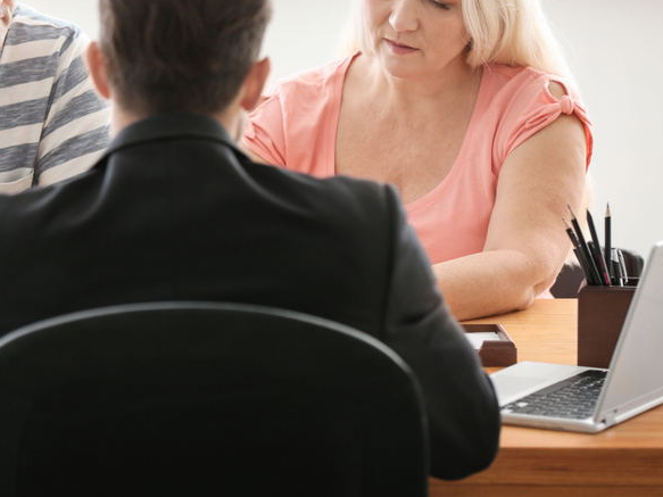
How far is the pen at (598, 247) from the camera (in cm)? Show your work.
Edge pixels: (607, 207), (611, 283)
Actual span parallel to the image plane ≈ 9.4 cm
Apparent span = √((611 - 607)² + (283 - 207)²) = 76 px
Focal length ≈ 2960 px
Distance = focal length × actual span / apparent span = 2960 × 9.4 / 76 = 366.1 cm
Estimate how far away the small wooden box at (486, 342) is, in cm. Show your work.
Edge pixels: (461, 323), (516, 362)
Actual span parallel to the image plane ≈ 8.4 cm
Apparent span = √((516 - 461)² + (362 - 323)²) = 67 px
Distance = focal length × actual span / apparent span = 2960 × 8.4 / 67 = 371.1 cm
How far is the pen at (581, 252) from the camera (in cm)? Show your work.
Edge pixels: (570, 226), (594, 285)
Actual span parallel to the image plane ≈ 7.9 cm
Apparent span = √((594 - 570)² + (285 - 226)²) = 64 px
Distance = focal length × actual span / apparent span = 2960 × 7.9 / 64 = 365.4 cm
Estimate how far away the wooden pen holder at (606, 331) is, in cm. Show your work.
Edge pixels: (604, 286), (605, 368)
Actual span parallel to the image plane ≈ 10.2 cm
Apparent span = √((605 - 604)² + (368 - 286)²) = 82 px
Distance = focal length × actual span / apparent span = 2960 × 10.2 / 82 = 368.2 cm
